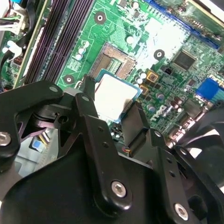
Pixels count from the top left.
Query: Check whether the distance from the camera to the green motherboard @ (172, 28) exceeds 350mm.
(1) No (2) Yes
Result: 1
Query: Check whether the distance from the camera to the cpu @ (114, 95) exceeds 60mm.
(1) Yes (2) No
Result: 1
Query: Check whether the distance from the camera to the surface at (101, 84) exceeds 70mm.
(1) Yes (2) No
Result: 1
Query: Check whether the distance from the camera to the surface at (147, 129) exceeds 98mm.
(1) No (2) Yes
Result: 2
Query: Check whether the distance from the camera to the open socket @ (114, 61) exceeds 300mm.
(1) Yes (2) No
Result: 2
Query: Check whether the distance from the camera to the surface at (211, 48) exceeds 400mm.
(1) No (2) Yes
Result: 1
